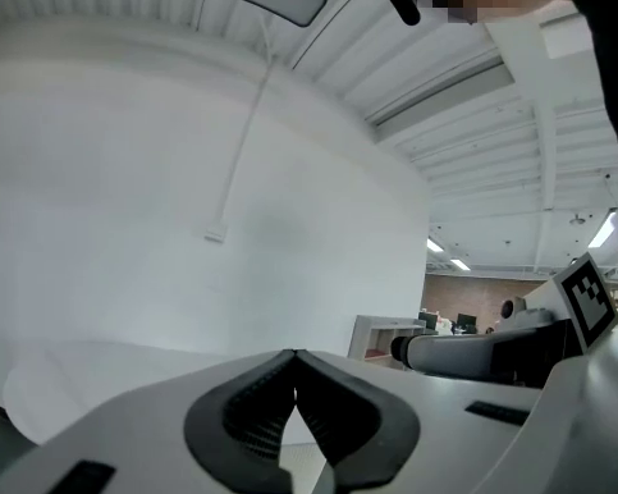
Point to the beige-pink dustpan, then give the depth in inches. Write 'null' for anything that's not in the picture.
null
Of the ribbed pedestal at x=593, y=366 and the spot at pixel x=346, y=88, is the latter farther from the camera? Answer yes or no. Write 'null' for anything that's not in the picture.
null
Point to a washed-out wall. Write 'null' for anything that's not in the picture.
x=115, y=222
